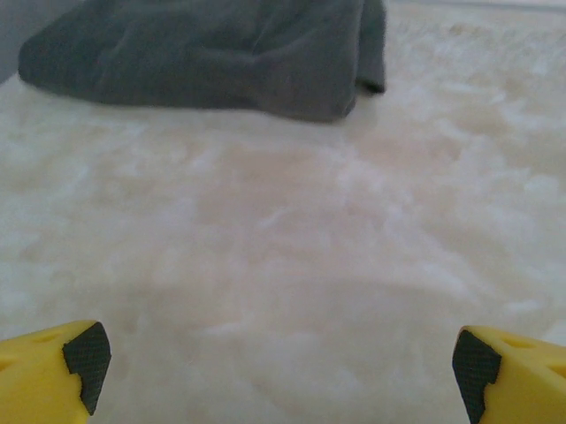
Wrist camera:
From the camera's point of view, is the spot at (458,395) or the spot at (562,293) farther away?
The spot at (562,293).
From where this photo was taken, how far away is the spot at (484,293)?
15.2 cm.
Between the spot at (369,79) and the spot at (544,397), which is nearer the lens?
The spot at (544,397).
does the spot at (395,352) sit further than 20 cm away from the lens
No.
